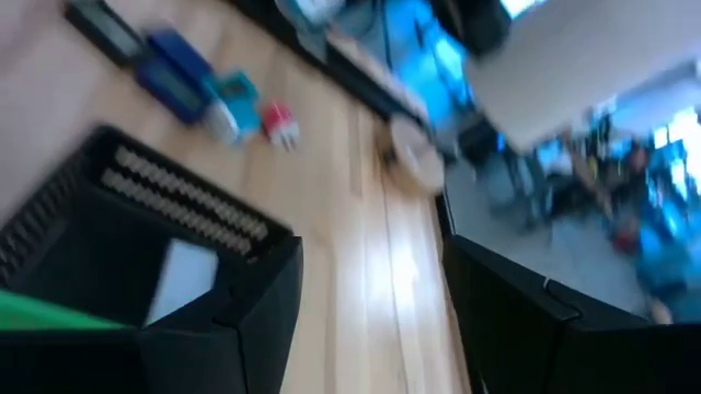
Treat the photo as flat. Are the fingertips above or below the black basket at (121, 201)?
below
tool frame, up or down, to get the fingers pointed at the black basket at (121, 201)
down
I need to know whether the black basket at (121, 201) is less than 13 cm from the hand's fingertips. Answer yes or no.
no
